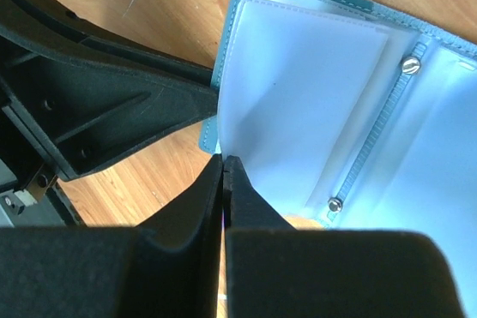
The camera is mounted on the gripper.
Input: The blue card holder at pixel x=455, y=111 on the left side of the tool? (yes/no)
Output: no
